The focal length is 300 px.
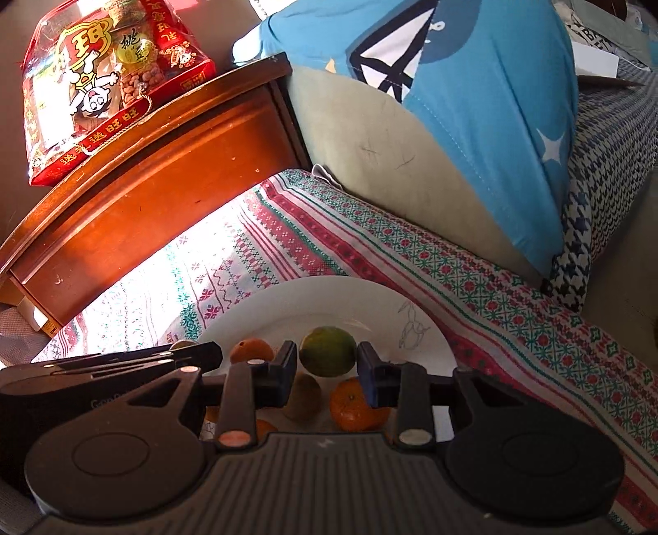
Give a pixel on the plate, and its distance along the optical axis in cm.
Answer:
[370,296], 20.9 cm

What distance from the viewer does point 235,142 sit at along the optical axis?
1.102 ft

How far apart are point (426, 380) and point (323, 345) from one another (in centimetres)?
6.2

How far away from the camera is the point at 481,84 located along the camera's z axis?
0.400 feet

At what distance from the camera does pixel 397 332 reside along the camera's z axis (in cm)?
18.5

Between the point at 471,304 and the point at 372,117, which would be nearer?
the point at 471,304

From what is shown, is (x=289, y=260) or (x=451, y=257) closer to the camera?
(x=451, y=257)

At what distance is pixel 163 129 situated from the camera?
0.887 ft

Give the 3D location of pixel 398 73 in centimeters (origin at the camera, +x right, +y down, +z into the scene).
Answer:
(4.8, -13.3, 16.6)

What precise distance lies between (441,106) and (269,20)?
27.0 centimetres

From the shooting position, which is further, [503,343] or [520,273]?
[520,273]

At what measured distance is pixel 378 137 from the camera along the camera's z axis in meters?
0.239

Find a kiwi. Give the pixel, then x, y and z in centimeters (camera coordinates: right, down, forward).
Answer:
[304, 395], at (-1.1, 6.6, 16.2)

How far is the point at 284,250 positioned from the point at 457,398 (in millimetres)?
235

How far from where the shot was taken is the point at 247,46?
35.6 centimetres

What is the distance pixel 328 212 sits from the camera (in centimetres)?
30.6

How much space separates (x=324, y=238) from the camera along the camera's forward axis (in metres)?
0.283

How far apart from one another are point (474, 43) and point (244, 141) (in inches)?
11.63

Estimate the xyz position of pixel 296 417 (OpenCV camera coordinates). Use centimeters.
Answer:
(-1.6, 8.0, 16.2)
